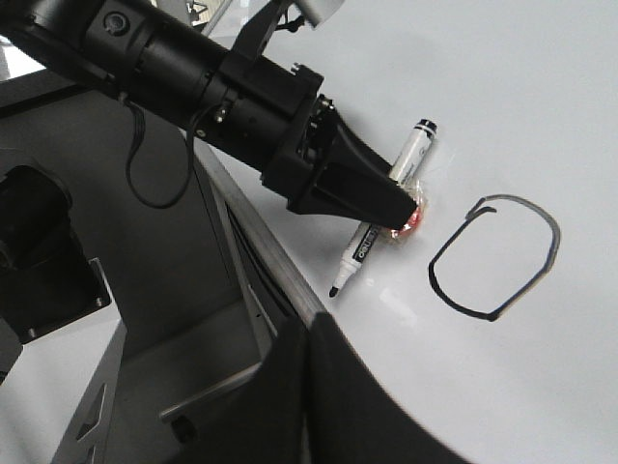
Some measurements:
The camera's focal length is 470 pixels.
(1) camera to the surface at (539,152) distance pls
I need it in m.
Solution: 0.288m
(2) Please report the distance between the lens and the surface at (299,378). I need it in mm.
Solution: 84mm
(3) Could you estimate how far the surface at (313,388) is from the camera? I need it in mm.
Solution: 90mm
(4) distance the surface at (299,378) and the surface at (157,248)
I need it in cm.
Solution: 123.4cm
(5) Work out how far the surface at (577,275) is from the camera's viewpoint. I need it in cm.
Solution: 25.3cm
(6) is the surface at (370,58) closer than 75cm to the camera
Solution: yes
